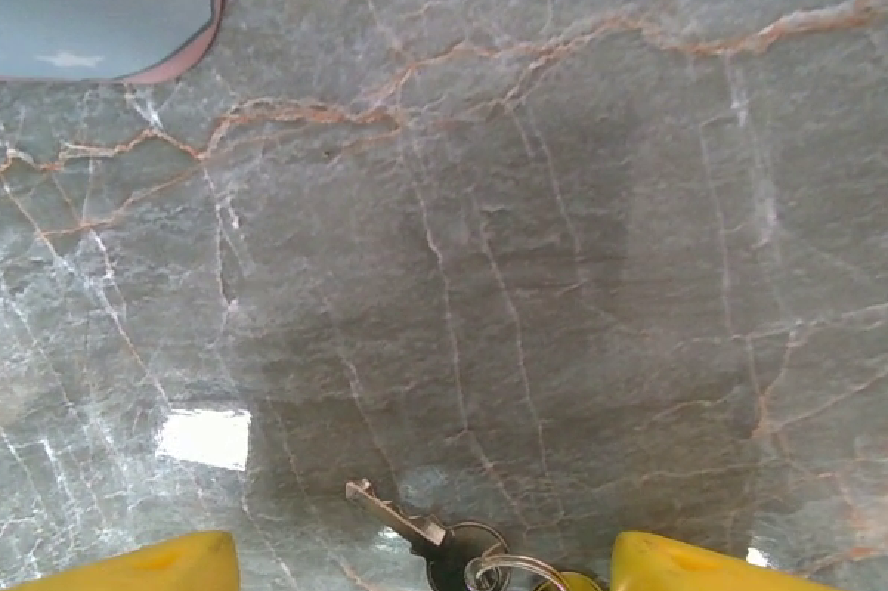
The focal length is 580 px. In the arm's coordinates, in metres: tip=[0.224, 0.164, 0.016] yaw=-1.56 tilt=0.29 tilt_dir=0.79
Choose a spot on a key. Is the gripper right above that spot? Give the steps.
Key: at (404, 516)
Spot straight below the gripper: (428, 544)
Gap right in the picture: about -0.005 m
Gap up in the picture: about 0.005 m
Picture right, in the arm's axes = (cos(yaw), sin(yaw)) = (cos(-1.56), sin(-1.56)) = (0.011, -1.000)
Picture up, in the arm's axes = (-sin(yaw), cos(yaw)) = (1.000, 0.011)
Move = gap right * picture right + gap up * picture up = -0.005 * (0.011, -1.000) + 0.005 * (1.000, 0.011) = (0.005, 0.005) m
New position = tip + move = (0.224, 0.164) + (0.005, 0.005) = (0.229, 0.169) m
Length of the move = sqrt(0.005^2 + 0.005^2) = 0.007 m
Lined up (within 0.02 m)? 0.007 < 0.02, so yes
